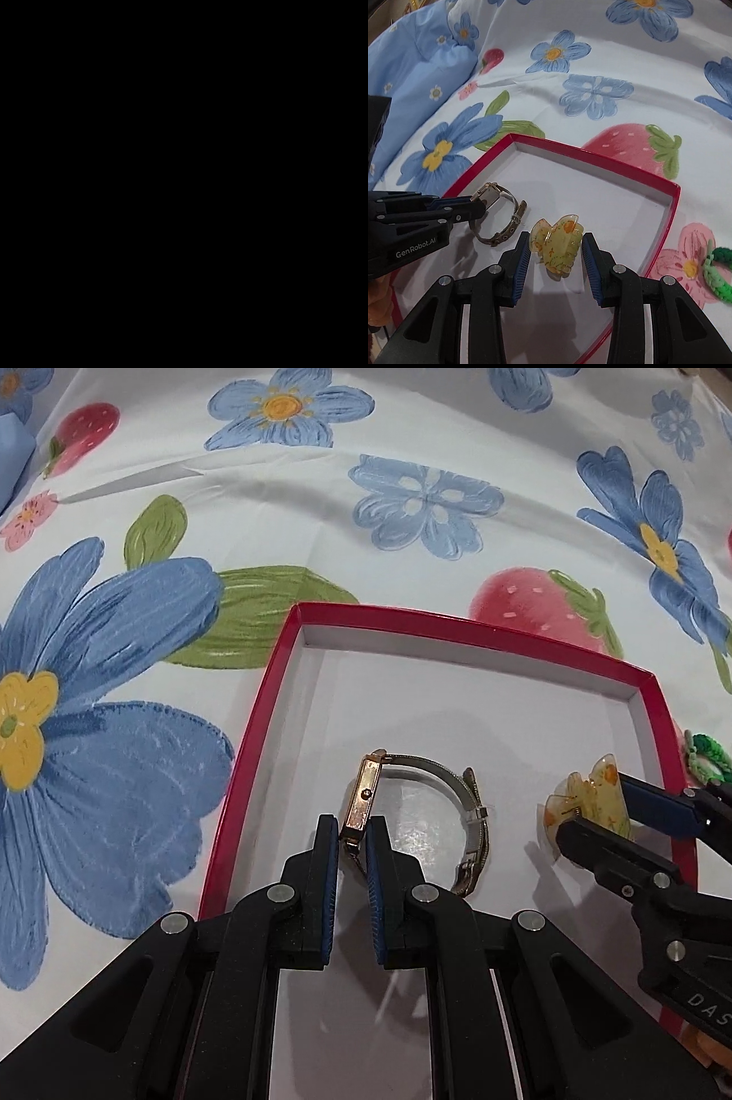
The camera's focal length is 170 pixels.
The box at 670,212 lies at roughly 9.9 centimeters from the camera.
The direct distance between the box at 670,212 and the watch at 488,196 works out to 17.0 centimeters.
The range from the camera to the watch at 488,196 is 17.7 centimeters.
Point 476,96 appears at a camera distance of 36.3 centimeters.
In terms of distance to the camera, between point 658,191 and point 571,329 the larger belongs to point 658,191.
Measured from the camera, point 545,155 is 20.1 centimeters away.
Point 473,237 appears at a camera distance of 16.1 centimeters.
